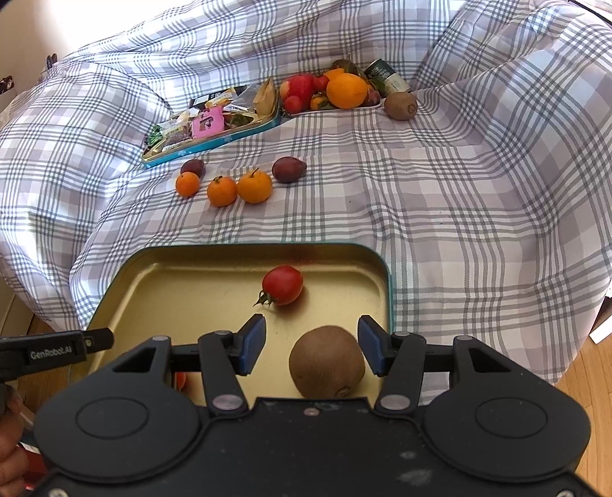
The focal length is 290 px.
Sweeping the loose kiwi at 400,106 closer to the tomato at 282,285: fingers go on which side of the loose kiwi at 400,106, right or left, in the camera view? right
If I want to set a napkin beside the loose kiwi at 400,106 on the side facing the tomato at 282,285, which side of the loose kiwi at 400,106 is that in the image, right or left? left
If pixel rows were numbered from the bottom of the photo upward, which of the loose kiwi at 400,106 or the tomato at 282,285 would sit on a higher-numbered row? the loose kiwi
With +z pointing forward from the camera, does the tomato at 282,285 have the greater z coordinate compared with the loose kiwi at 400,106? no
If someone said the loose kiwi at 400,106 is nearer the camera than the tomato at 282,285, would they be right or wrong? wrong
